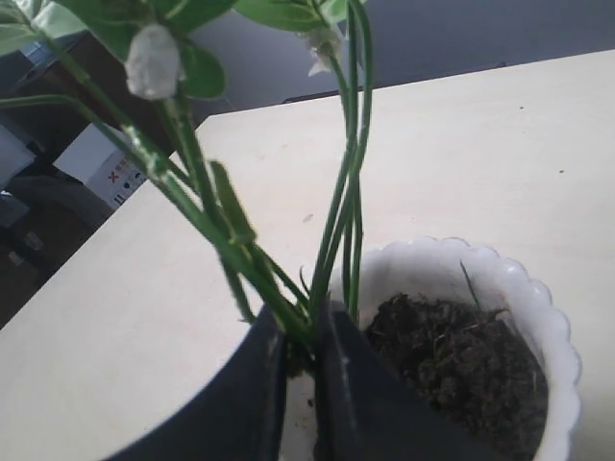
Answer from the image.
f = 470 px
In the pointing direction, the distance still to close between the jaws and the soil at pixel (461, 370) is 4.0 cm.
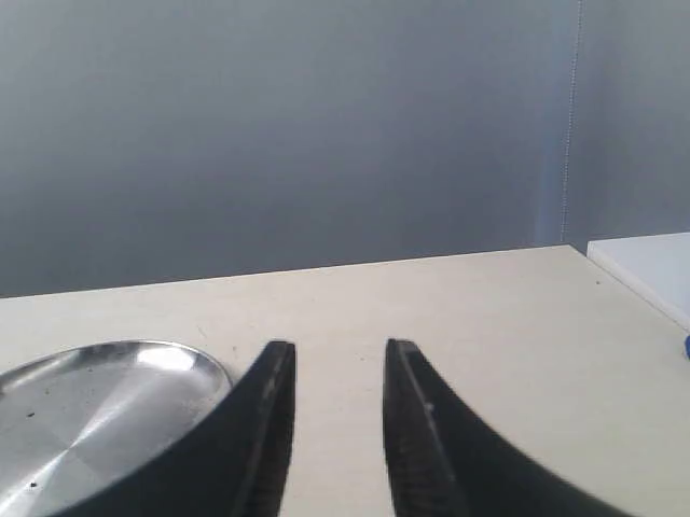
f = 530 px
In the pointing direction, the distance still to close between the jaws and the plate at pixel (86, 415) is 27.4 cm.
